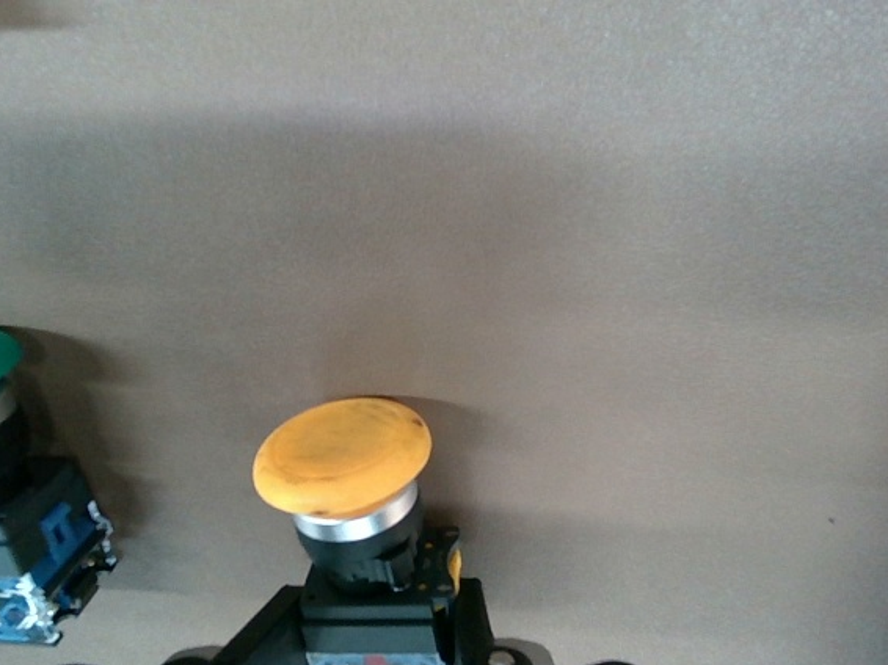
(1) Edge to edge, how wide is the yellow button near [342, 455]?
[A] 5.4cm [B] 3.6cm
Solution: [B] 3.6cm
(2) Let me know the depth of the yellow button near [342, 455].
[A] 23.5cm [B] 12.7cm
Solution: [B] 12.7cm
